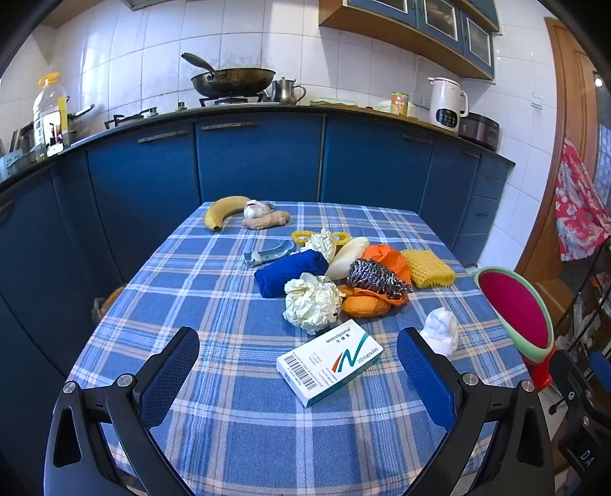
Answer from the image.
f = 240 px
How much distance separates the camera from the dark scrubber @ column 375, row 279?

10.1 inches

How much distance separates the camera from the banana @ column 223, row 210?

18.2 inches

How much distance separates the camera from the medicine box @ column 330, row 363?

7.5 inches

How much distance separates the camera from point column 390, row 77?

38.5 inches

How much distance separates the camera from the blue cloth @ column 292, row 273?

10.3 inches

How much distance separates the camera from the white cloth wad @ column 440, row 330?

7.4 inches

